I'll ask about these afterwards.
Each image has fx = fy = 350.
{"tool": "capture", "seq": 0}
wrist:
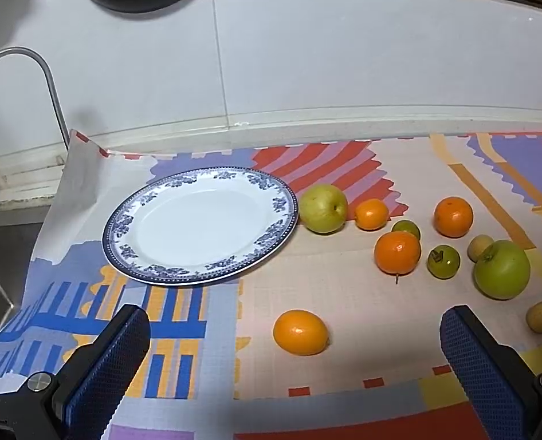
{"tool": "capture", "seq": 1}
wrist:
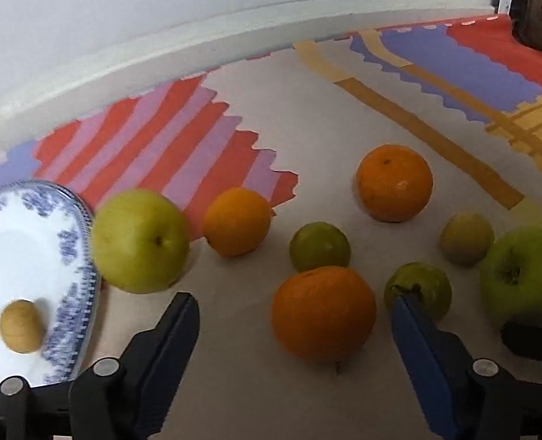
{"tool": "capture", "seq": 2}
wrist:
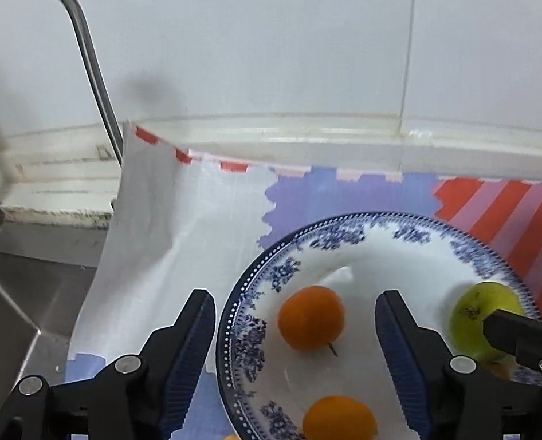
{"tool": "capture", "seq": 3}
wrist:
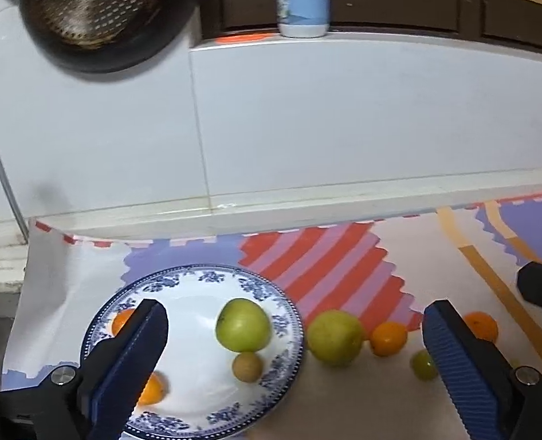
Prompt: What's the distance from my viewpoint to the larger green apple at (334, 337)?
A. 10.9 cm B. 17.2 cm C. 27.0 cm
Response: C

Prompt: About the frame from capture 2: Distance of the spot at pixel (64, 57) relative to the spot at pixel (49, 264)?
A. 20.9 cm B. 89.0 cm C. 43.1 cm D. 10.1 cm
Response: A

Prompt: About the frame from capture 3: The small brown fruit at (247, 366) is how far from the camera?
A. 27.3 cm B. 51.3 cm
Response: A

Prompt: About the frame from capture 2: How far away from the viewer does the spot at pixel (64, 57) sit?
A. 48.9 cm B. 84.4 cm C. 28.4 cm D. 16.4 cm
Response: C

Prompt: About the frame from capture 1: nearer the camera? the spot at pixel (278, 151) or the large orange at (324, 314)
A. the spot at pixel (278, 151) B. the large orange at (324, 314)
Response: B

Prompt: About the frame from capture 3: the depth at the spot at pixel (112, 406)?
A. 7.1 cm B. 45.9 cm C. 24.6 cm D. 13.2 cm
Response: A

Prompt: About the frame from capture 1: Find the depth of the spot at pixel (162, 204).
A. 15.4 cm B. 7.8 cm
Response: A

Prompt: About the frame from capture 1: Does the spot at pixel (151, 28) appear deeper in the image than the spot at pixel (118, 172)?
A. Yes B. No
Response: A

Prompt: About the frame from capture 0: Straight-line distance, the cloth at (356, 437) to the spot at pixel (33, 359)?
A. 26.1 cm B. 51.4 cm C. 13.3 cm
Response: A

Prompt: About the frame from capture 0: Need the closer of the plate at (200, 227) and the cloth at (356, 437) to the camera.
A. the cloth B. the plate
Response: A

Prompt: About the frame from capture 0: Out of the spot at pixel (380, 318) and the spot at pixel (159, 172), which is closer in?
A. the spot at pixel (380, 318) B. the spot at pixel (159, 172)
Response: A

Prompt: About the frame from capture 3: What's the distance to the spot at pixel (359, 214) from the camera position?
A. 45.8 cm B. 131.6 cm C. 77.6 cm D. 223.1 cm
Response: A

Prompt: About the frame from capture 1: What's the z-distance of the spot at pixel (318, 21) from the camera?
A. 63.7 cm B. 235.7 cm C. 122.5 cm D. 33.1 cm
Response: D

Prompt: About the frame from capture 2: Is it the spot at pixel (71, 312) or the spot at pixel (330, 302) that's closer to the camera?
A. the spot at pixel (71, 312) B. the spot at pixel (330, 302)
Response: B

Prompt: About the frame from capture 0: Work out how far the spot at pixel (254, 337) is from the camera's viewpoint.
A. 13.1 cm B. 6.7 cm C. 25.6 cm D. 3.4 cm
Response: C

